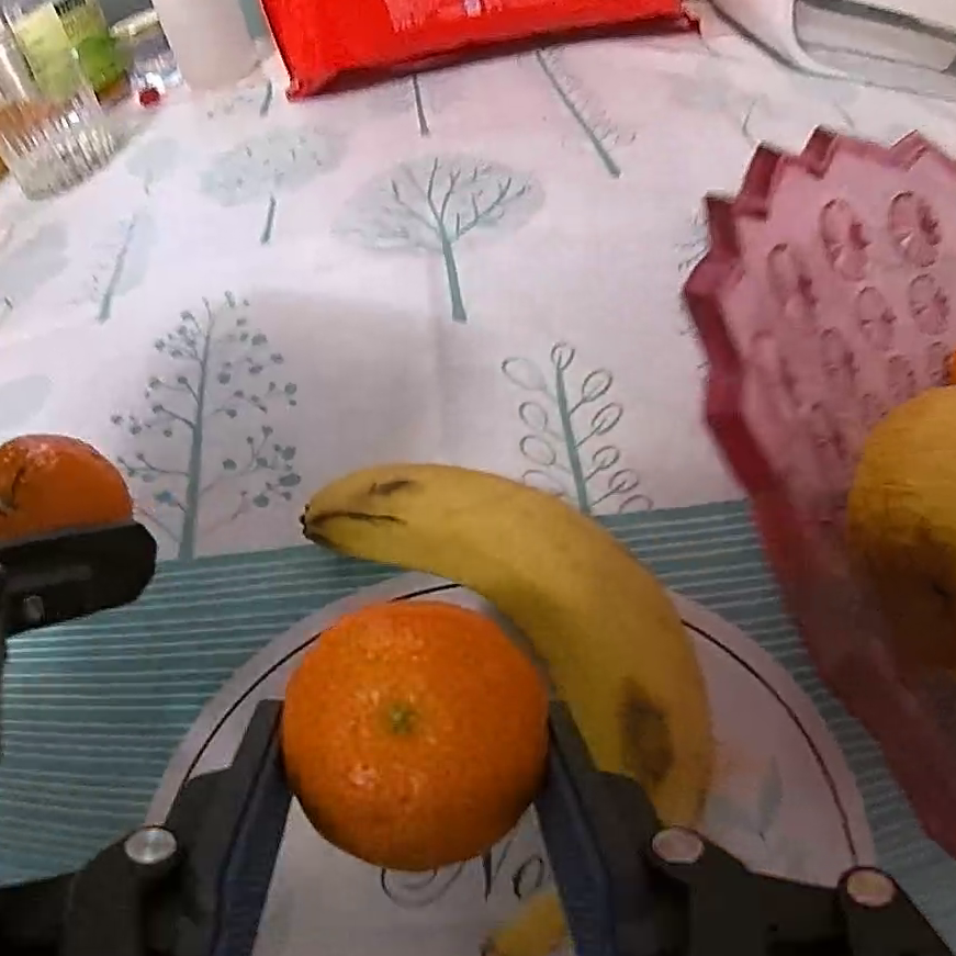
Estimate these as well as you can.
[request] Determine the physical width of the small orange fruit located at x=417, y=716.
[reply] 4.2 centimetres
